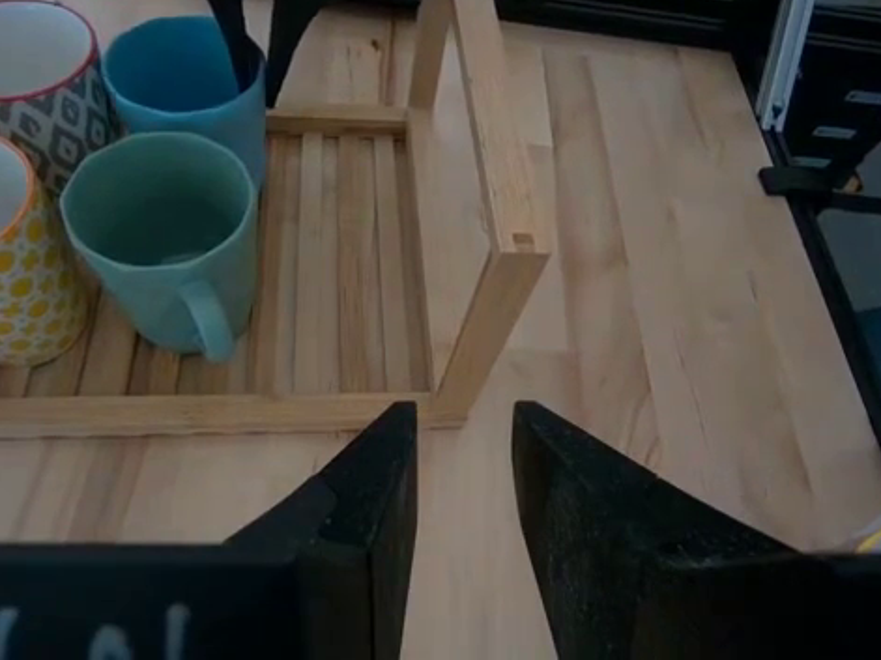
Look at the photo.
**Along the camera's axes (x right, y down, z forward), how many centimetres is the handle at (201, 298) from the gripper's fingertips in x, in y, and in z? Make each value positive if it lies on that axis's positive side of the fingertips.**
-11.2, -3.4, 17.2

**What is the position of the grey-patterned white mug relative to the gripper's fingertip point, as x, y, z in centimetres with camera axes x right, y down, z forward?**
-22.6, -16.2, 20.6

